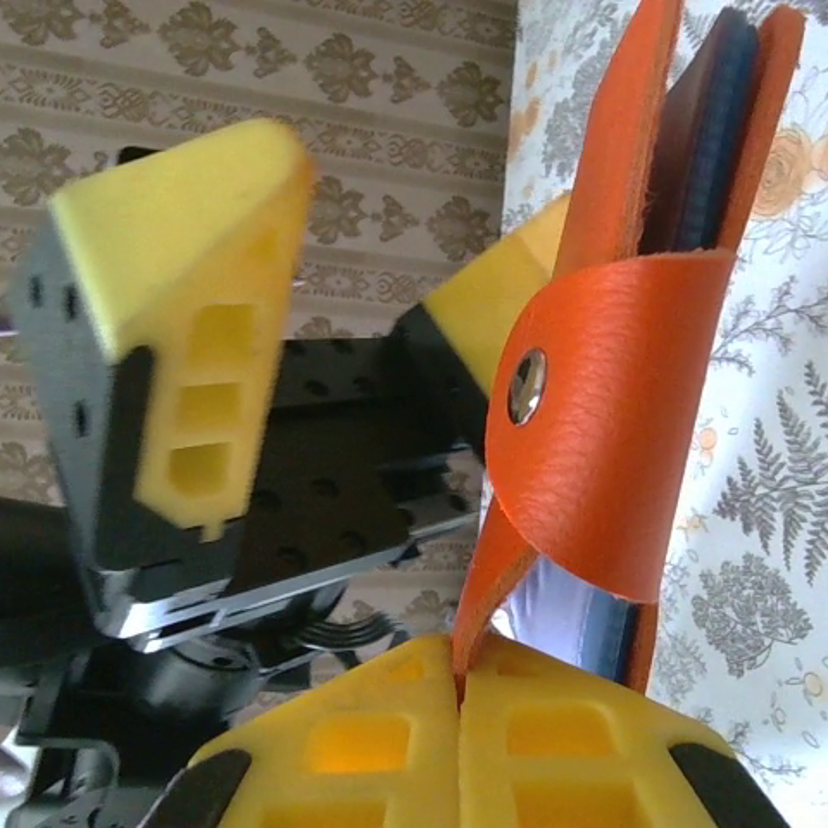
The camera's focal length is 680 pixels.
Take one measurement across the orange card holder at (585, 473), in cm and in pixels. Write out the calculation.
Real size ≈ 2.4 cm
Edge pixels: (517, 321), (706, 367)
Size in pixels = sqrt((706 - 517)^2 + (367 - 321)^2) = 195 px
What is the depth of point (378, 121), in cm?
68.7
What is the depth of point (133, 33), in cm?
61.6
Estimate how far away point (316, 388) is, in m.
0.180
